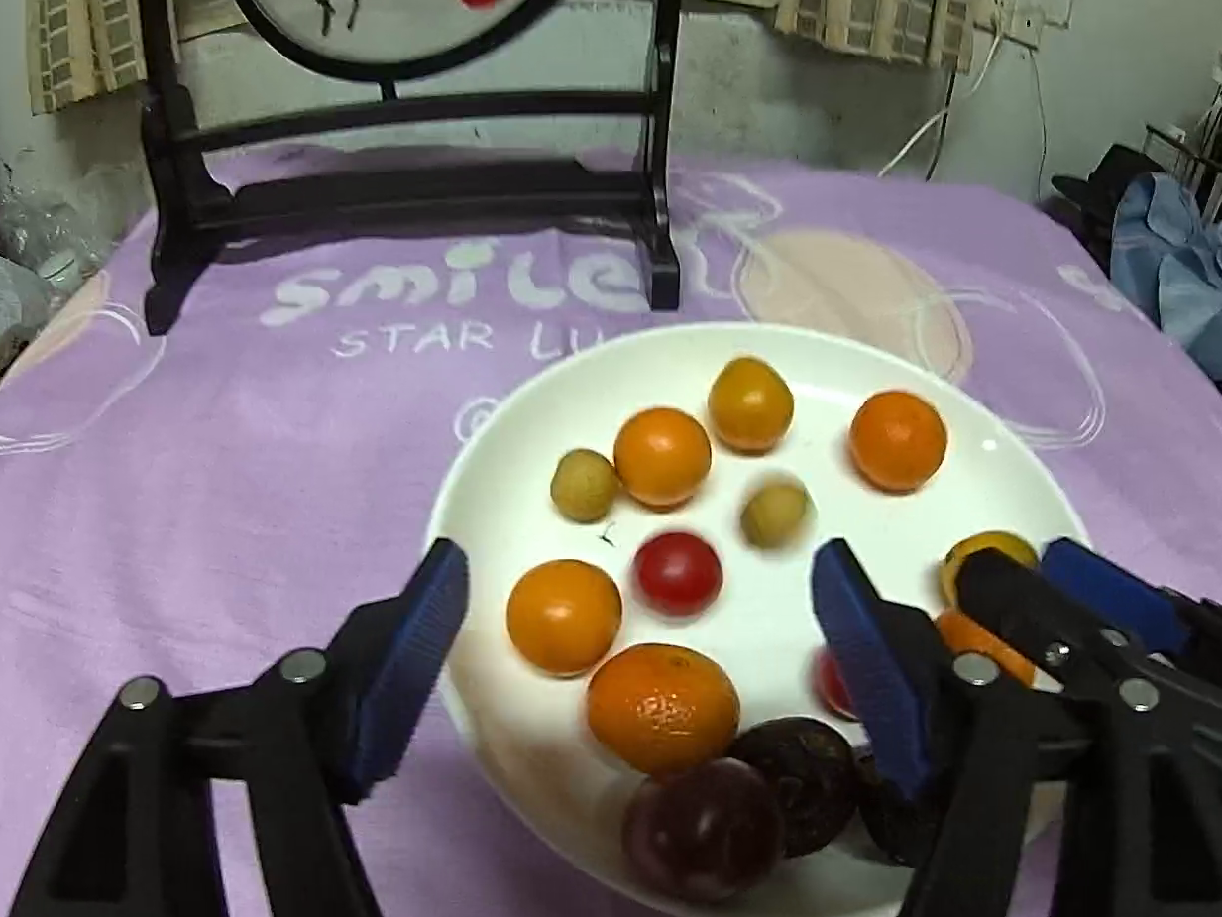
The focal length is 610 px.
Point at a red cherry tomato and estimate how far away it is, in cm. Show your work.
Location: (678, 574)
Edge pixels: (645, 598), (712, 548)
Apparent span = √((712 - 645)² + (598 - 548)²) = 84 px
Physical span ≈ 2.8 cm
Distance = focal length · physical span / apparent span = 610 · 2.8 / 84 = 20.3 cm
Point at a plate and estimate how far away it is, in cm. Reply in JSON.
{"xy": [524, 727], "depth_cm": 16.1}
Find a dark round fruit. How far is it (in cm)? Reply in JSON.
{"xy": [811, 771], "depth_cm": 13.8}
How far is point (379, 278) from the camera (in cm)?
35.7
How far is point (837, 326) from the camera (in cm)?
34.9
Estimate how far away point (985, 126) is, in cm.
99.3
